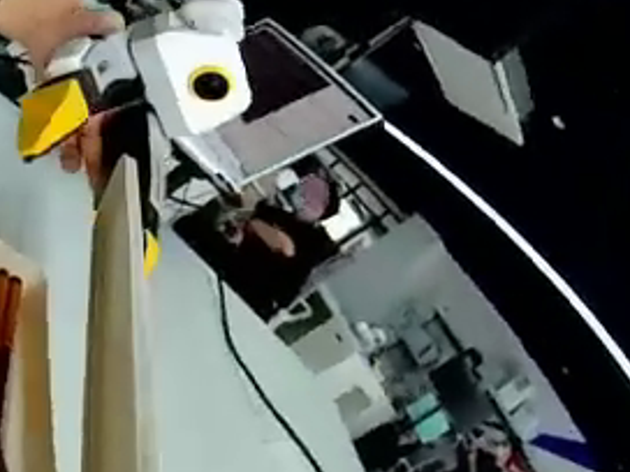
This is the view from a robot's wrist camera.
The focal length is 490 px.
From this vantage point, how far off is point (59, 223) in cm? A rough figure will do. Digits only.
39
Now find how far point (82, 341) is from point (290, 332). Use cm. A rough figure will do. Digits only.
352
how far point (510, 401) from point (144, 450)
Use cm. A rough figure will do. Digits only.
549
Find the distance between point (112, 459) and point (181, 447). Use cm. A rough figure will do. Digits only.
24
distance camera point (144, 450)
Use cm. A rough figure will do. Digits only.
12
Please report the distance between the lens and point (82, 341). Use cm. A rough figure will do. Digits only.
30
